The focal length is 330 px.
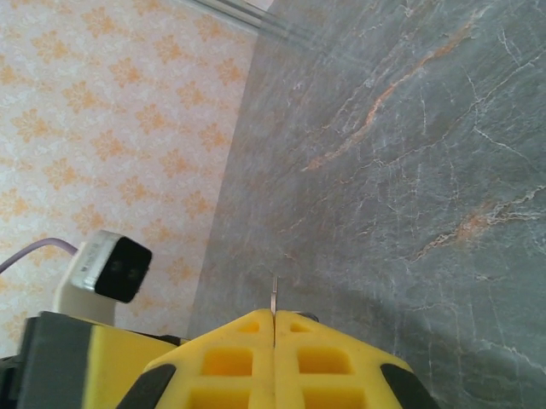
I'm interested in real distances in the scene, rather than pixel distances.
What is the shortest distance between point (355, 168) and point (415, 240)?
0.078 metres

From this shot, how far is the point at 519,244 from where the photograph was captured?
0.120 metres

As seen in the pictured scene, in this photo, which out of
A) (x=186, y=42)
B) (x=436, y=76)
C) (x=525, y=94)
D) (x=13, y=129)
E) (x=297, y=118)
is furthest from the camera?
(x=186, y=42)

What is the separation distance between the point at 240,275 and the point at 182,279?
31.7 cm

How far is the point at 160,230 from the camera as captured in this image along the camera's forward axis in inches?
26.07

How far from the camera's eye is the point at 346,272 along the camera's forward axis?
21.2cm

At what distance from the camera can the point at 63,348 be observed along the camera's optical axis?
0.469ft

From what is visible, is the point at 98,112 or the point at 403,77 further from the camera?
the point at 98,112

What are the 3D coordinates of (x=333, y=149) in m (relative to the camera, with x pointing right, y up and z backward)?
(0.045, 0.041, -0.265)

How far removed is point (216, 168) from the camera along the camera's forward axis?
2.274ft

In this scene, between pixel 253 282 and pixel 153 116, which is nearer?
pixel 253 282

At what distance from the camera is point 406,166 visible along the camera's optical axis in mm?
183

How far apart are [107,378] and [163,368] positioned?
96 millimetres

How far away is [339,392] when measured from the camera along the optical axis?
0.059 metres

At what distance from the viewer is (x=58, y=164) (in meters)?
0.595

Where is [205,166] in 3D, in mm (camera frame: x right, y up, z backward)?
(-146, 72, -685)

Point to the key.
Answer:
[273,293]

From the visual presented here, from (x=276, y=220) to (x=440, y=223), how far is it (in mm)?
202
